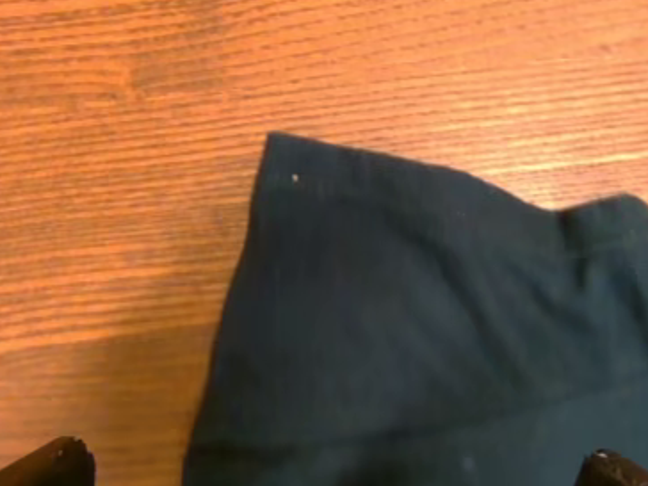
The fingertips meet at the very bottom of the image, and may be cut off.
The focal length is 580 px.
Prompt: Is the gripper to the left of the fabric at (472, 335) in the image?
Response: yes

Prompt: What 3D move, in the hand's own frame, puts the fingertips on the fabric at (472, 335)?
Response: 1.7 inches to the right, 1.2 inches down, 3.5 inches forward

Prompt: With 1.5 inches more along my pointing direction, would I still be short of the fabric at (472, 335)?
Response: yes

